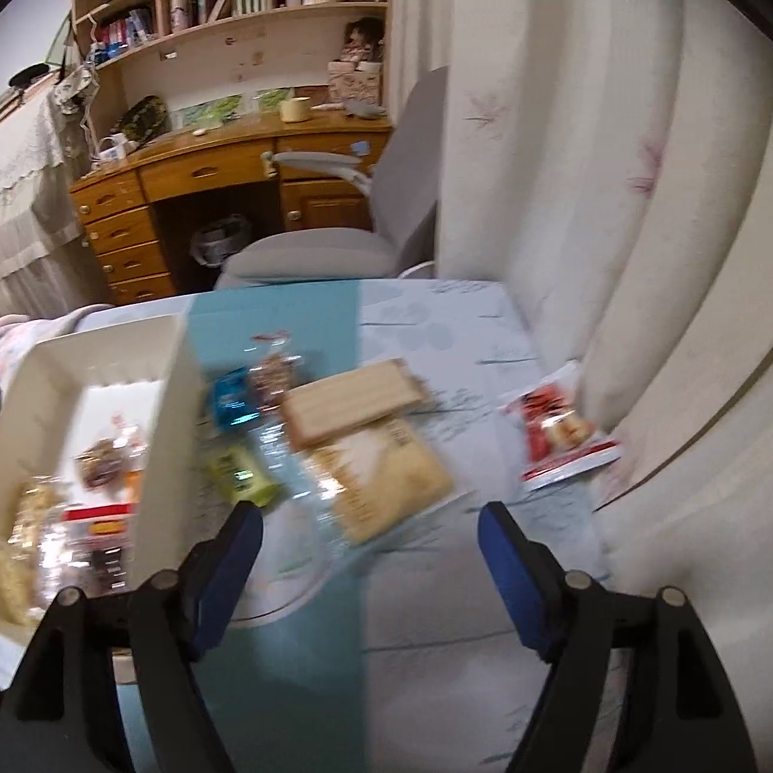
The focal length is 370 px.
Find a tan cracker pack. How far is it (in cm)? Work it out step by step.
Position in the image: (351, 396)
Edges: (287, 423), (417, 375)
Size in the image = sqrt((417 - 287)^2 + (423 - 375)^2) = 139 px
Real size: about 12.5 cm
Depth = focal length * real size / size in the image = 370 * 12.5 / 139 = 33.3 cm
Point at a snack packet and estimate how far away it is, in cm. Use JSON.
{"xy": [393, 476], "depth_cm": 28.4}
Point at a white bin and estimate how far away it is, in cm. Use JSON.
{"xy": [72, 351], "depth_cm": 31.3}
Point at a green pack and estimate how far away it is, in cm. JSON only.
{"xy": [241, 476], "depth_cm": 29.2}
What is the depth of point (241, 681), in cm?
21.0
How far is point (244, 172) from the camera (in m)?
0.92
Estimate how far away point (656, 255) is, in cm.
17.2
